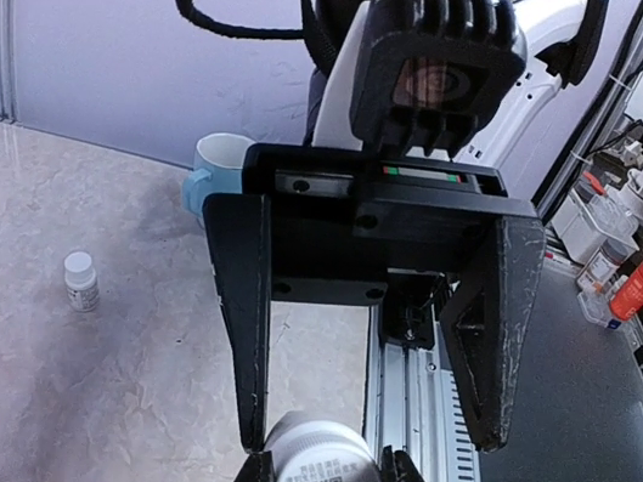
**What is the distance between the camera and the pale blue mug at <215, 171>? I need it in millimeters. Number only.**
472

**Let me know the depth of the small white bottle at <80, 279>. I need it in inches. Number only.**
14.7

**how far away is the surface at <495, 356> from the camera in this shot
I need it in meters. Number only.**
0.117

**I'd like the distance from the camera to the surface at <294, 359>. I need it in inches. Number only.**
17.2

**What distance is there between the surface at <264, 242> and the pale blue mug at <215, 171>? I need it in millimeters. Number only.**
366

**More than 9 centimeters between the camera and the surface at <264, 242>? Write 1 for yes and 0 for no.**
1

